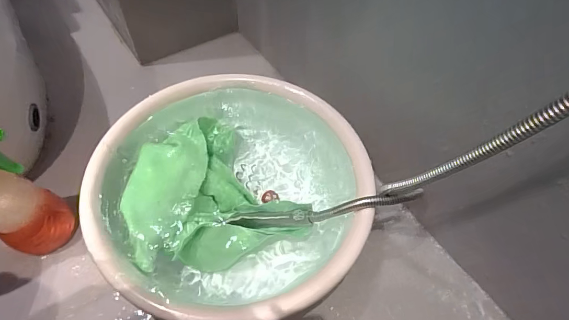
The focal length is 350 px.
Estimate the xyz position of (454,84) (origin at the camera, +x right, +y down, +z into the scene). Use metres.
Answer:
(0.342, -0.151, 0.696)

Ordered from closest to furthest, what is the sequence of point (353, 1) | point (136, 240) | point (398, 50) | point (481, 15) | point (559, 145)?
point (559, 145) < point (136, 240) < point (353, 1) < point (481, 15) < point (398, 50)

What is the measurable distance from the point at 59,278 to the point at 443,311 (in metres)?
0.57

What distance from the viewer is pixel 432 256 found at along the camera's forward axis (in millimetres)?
560

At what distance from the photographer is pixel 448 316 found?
515mm

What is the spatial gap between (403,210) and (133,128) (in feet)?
1.50

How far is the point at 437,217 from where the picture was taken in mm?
551

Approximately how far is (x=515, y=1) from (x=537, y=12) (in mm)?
44

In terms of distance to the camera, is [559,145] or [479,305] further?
[479,305]

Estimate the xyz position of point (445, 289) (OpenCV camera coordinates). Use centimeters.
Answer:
(24.7, 20.0, 53.3)

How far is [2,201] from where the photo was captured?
1.417 ft

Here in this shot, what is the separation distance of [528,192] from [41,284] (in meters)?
0.65

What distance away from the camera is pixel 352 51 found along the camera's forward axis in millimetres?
641

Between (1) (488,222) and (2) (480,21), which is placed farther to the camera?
(2) (480,21)

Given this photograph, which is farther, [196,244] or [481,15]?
[481,15]

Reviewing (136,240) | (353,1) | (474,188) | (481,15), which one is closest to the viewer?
(136,240)

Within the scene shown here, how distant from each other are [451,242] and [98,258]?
488mm

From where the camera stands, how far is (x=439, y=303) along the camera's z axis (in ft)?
1.72

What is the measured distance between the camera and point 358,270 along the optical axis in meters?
0.53

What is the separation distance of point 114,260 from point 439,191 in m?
0.45

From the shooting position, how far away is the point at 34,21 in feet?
2.80

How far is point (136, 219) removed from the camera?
1.394 feet

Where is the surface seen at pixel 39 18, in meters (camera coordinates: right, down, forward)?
(-0.605, -0.349, 0.855)
